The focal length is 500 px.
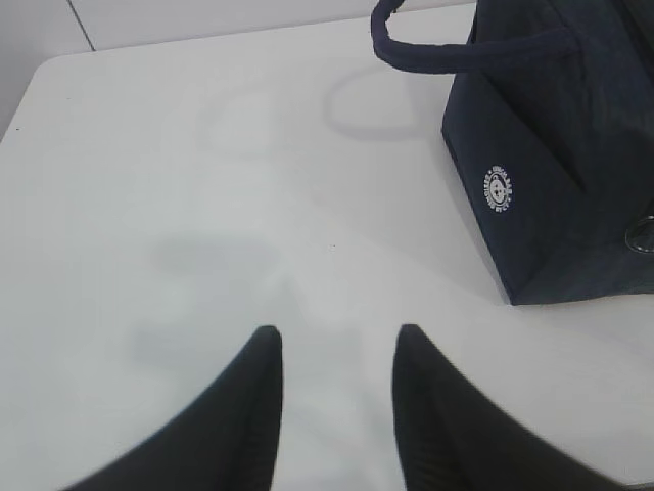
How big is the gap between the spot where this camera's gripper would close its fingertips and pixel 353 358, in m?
0.260

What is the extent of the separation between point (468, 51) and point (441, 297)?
19.1 cm

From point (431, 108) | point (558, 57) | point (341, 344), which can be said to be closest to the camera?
point (558, 57)

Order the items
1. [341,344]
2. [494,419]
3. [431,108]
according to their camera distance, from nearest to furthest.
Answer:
1. [494,419]
2. [341,344]
3. [431,108]

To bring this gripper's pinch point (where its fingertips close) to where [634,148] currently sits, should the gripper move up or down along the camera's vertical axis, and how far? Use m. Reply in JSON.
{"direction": "up", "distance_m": 0.073}

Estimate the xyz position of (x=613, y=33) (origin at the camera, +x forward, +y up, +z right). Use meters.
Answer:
(0.264, 0.101, 0.149)

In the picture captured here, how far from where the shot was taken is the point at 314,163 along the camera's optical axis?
0.504 metres

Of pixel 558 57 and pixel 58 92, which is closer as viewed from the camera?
pixel 558 57

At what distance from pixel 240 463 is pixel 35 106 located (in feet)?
2.155

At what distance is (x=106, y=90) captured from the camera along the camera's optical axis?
61.5 cm

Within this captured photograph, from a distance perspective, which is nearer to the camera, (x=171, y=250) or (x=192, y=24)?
(x=171, y=250)

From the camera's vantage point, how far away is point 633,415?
1.084 feet

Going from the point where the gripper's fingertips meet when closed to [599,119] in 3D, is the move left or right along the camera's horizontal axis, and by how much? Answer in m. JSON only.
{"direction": "right", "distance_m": 0.137}

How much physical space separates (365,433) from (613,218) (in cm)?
20.5

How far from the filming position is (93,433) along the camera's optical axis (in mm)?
356

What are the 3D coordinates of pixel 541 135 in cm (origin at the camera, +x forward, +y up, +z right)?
(31.1, 5.7, 13.1)

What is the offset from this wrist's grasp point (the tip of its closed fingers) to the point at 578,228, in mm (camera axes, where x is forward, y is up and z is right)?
(180, 32, 147)

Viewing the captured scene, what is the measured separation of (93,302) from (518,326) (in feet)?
1.121

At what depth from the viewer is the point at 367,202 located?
0.466 m

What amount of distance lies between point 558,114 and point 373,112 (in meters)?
0.276

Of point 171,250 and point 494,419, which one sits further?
point 171,250

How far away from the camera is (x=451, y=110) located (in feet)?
1.497

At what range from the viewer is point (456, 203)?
455 millimetres

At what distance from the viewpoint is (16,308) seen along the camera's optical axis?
1.404ft

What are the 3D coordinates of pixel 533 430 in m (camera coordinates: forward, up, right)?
(0.331, -0.131, 0.135)

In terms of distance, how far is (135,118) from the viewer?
577 mm

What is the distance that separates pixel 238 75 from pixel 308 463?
450mm
